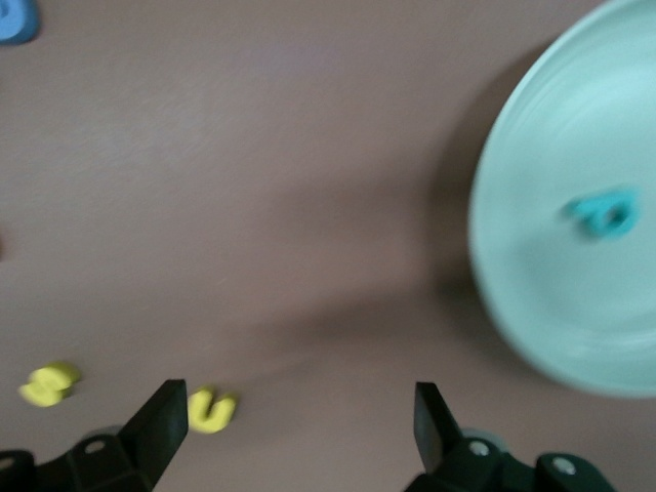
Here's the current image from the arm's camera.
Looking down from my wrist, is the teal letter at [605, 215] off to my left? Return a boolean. False
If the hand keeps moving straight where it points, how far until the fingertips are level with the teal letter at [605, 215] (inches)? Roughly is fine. I'd say 2 inches.
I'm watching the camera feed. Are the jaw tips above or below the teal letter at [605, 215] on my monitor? In the image, the jaw tips are below the teal letter at [605, 215].
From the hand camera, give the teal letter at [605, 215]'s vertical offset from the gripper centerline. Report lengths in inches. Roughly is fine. Estimate: 3 inches up.
